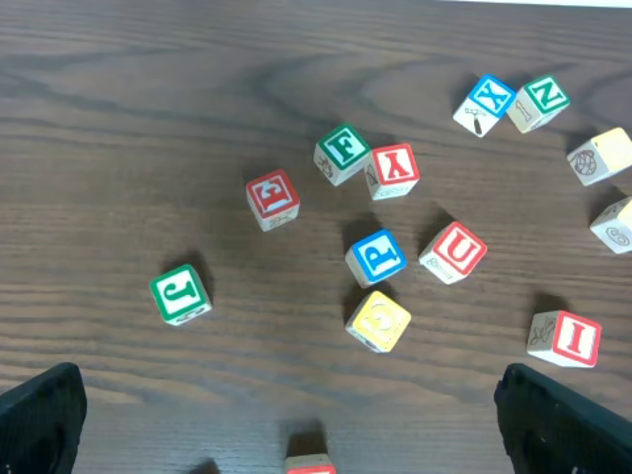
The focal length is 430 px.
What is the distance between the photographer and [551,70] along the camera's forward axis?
394mm

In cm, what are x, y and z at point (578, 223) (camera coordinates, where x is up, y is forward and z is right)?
(1.1, 35.5, 21.0)

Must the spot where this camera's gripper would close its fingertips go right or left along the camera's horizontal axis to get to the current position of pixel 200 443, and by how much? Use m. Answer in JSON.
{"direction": "left", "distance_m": 0.070}

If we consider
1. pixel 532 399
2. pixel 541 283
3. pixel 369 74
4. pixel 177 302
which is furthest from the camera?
pixel 369 74

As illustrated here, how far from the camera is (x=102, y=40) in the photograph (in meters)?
0.358

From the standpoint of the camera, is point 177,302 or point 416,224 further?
point 416,224

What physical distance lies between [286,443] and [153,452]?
0.089 m

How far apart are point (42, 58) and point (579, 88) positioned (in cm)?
46.9

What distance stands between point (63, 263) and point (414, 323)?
263 millimetres

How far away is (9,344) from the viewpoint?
0.935 feet

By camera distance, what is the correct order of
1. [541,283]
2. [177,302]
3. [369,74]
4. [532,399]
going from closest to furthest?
[532,399] < [177,302] < [541,283] < [369,74]

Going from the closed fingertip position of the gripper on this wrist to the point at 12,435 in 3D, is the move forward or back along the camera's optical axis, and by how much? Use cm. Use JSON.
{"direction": "back", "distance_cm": 2.3}

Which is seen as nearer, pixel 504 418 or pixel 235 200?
pixel 504 418

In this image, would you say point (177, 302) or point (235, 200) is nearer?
point (177, 302)

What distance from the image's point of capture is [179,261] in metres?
0.314

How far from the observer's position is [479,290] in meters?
0.332

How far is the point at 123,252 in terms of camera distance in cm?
31.1

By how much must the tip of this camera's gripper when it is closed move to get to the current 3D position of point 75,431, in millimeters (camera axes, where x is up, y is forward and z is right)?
(-9, -4, -46)

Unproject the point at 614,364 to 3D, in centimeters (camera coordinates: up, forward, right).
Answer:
(-9.4, 32.7, 21.9)

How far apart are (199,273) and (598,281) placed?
1.006 ft

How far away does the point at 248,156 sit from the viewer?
34.2 cm

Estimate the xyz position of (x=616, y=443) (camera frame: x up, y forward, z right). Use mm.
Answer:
(-29, 63, 43)

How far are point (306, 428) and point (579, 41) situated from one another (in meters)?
0.415

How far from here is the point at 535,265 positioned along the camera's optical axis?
13.46 inches

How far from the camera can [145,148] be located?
1.099ft

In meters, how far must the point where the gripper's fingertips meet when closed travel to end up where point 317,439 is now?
0.222

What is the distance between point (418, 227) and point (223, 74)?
0.207m
